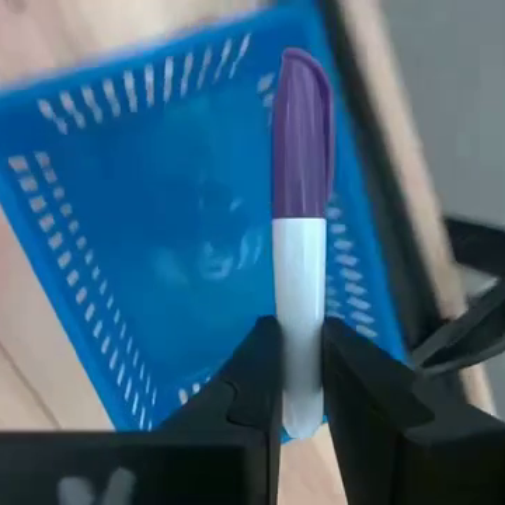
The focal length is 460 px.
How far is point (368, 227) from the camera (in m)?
0.168
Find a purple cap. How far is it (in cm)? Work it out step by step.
Location: (303, 100)
Edges: (272, 133), (333, 133)
Size in pixels = 333 - 272 = 61 px
Actual size: about 1.4 cm
Distance from the camera = focal length * actual size / size in pixels = 460 * 1.4 / 61 = 10.6 cm
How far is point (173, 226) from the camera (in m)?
0.206
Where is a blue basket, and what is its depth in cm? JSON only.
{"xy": [122, 146], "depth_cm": 19.2}
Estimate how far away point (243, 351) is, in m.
0.085
